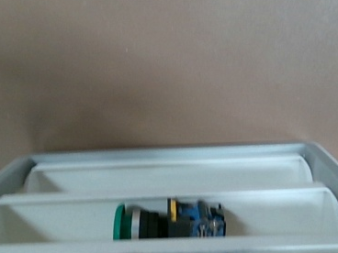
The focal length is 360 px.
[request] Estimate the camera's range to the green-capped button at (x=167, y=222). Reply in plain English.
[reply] By my estimate, the green-capped button at (x=167, y=222) is 249 mm from the camera.
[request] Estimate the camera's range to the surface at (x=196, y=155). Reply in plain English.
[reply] By my estimate, the surface at (x=196, y=155) is 332 mm from the camera.
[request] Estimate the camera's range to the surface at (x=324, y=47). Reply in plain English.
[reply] By my estimate, the surface at (x=324, y=47) is 305 mm from the camera.
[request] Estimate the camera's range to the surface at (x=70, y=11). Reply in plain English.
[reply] By my estimate, the surface at (x=70, y=11) is 314 mm from the camera.
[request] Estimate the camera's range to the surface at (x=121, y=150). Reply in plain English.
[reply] By my estimate, the surface at (x=121, y=150) is 344 mm from the camera.
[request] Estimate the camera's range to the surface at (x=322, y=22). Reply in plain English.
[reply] By my estimate, the surface at (x=322, y=22) is 299 mm from the camera.
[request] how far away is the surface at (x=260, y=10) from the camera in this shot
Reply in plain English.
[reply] The surface at (x=260, y=10) appears at a camera distance of 301 mm.
